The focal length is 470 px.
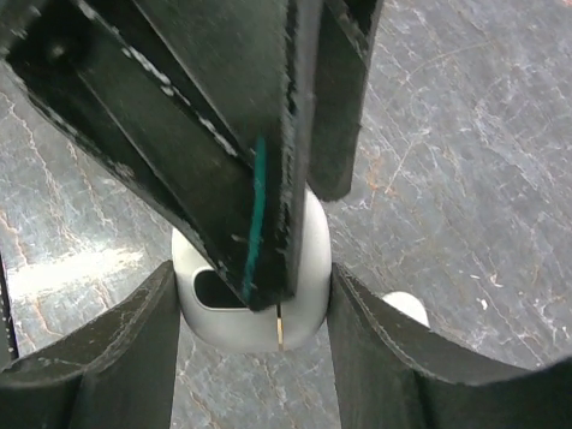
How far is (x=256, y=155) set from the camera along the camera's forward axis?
0.095 m

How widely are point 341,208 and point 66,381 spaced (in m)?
0.345

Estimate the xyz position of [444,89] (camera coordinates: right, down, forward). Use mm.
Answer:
(153, -121, 461)

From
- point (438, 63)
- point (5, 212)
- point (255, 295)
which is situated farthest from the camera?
point (438, 63)

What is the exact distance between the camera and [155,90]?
9.4 cm

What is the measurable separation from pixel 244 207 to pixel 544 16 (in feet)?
1.842

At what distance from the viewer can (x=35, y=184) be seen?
34.6 centimetres

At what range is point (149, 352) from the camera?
0.314 feet

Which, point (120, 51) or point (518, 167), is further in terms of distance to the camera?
point (518, 167)

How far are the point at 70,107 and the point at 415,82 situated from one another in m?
0.412

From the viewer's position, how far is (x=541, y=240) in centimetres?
43.0

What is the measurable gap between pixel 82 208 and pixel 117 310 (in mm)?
273

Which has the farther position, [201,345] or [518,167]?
[518,167]

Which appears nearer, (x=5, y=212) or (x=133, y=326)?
(x=133, y=326)

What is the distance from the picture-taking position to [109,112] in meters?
0.100

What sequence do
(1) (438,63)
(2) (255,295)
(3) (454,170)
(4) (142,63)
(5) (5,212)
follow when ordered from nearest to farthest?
1. (4) (142,63)
2. (2) (255,295)
3. (5) (5,212)
4. (3) (454,170)
5. (1) (438,63)

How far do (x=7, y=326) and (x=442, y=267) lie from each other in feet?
1.098

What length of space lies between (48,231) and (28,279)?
0.037 metres

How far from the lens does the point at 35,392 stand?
4.9cm

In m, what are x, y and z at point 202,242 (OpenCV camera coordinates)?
(-0.019, 0.006, 0.109)

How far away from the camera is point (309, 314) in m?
0.131

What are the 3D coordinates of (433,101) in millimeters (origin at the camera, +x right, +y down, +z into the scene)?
(140, -108, 454)

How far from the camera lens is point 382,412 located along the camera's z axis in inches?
3.24
